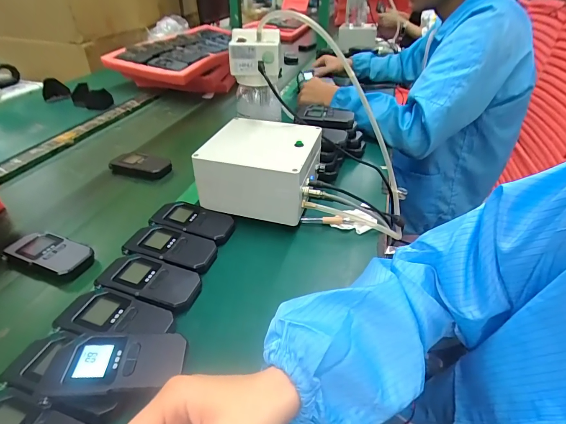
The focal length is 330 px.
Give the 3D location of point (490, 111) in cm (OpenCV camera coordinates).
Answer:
(44.4, -21.6, 71.0)

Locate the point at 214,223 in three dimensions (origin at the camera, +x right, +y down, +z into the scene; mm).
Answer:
(-100, 17, 486)

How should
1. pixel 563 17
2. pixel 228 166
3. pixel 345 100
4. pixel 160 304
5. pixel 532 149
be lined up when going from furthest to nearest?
pixel 532 149
pixel 563 17
pixel 345 100
pixel 228 166
pixel 160 304

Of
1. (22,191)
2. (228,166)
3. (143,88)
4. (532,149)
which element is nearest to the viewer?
(228,166)

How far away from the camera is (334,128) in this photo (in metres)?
0.62

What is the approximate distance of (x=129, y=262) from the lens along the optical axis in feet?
1.37

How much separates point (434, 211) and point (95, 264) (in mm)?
776

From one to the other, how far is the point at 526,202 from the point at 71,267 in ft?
1.63

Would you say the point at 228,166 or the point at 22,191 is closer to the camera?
the point at 228,166

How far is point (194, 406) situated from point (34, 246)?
0.37 m

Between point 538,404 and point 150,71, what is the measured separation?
40.16 inches

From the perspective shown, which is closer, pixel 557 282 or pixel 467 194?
pixel 557 282

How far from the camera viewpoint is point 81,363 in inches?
11.69

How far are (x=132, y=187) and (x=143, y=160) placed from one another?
5.5 cm

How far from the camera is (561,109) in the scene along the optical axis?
1274mm

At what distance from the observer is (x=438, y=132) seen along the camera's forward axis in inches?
26.54

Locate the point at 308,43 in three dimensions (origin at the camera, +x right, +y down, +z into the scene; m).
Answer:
(0.116, -0.774, 1.525)

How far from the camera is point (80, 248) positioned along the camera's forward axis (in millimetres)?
448

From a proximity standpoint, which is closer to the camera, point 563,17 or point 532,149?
point 563,17

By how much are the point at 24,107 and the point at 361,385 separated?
1.06m

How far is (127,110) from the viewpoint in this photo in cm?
88.4

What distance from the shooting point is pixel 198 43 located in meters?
1.13

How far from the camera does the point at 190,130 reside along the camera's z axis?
2.889 ft
